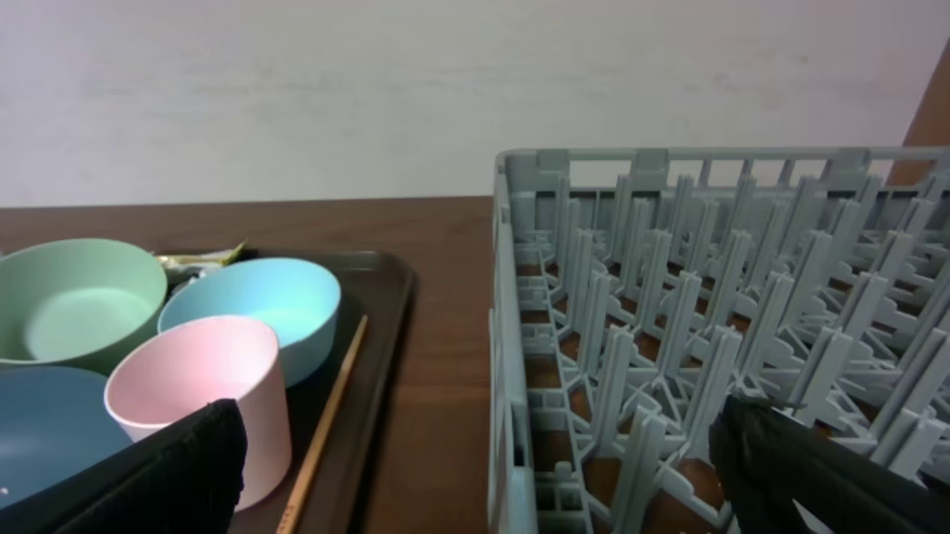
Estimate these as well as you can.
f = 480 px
**Which way must the camera pan, left or right, for the pale pink cup near (205, 362) to leave the frame without ever passing the middle?**
right

**To get the mint-green bowl near (83, 287) more centred, should the arm rotate the camera a bit left?**
yes

